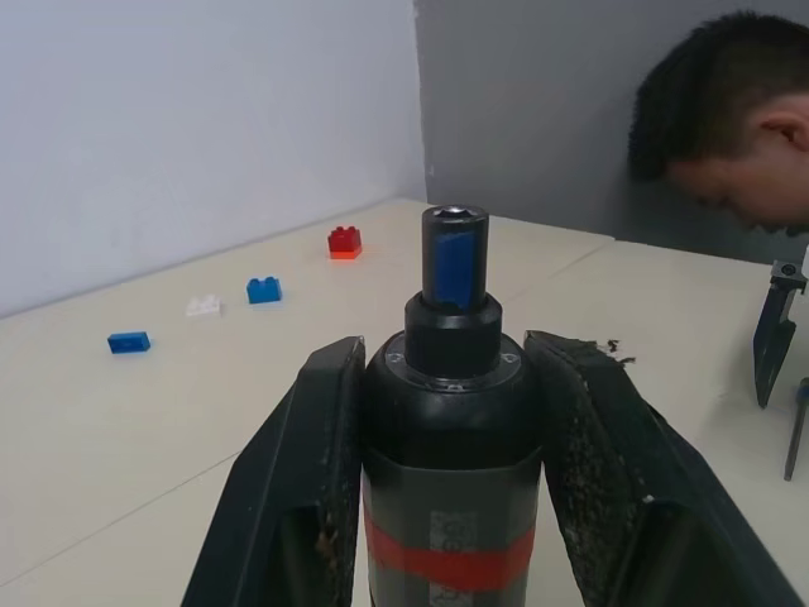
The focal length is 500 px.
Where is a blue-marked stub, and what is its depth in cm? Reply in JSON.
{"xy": [453, 258], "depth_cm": 7.6}
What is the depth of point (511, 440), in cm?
7.8
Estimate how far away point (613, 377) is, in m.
0.072
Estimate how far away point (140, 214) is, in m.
0.559
